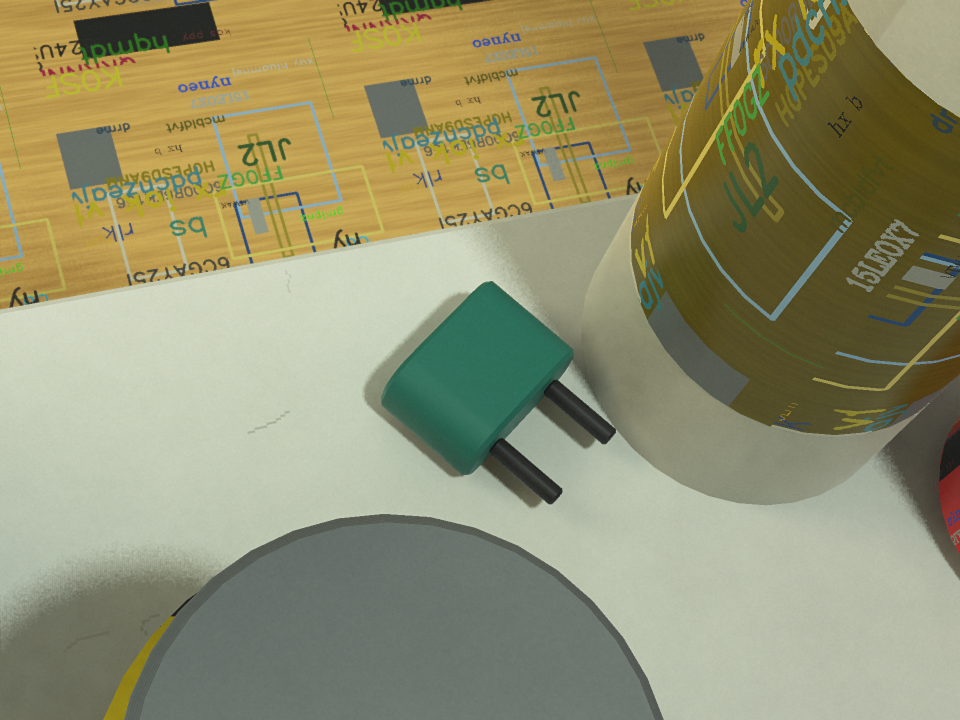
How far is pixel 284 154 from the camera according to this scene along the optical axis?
1189 mm

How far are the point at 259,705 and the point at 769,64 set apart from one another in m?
0.139

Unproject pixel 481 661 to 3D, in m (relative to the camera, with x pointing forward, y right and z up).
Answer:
(0.265, 0.000, -0.042)

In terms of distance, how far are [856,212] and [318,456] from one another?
138mm

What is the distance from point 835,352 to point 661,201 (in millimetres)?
47

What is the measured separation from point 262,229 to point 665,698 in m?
0.798

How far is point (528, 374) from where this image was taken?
1.320ft

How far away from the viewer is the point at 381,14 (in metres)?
1.248

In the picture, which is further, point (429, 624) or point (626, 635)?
point (626, 635)

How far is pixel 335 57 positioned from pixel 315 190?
100 millimetres

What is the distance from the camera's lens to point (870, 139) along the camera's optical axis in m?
0.303

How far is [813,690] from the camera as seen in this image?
407 mm

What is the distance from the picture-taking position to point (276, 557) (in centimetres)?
26.5

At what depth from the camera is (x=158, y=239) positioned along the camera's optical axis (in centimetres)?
114.7

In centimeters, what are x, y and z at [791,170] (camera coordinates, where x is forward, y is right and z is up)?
(32.3, 5.2, 3.2)

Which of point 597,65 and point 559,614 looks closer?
point 559,614

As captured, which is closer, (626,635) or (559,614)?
(559,614)

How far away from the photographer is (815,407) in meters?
0.374

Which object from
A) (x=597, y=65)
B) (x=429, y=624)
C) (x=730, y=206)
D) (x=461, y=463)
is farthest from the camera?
(x=597, y=65)

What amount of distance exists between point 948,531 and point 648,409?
2.93 inches

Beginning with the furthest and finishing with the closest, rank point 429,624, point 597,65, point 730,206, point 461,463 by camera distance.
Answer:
point 597,65 → point 461,463 → point 730,206 → point 429,624

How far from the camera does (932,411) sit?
441mm

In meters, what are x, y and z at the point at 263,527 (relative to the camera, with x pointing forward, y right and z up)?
(0.397, -0.045, -0.035)
